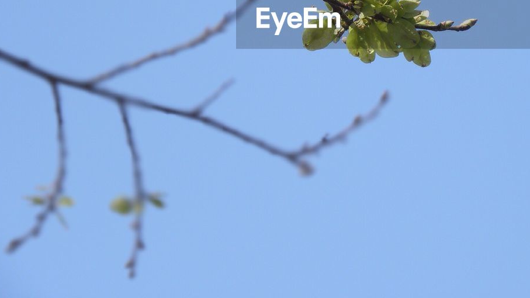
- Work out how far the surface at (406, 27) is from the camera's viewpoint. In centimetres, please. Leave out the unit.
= 74.8
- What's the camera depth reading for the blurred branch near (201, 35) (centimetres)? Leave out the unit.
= 52.8
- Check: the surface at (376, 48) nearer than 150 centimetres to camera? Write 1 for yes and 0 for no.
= 1
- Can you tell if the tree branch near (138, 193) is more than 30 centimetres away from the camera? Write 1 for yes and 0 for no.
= 1
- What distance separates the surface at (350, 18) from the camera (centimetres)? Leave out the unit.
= 75.9
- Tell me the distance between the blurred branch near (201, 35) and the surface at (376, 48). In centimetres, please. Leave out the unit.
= 25.3
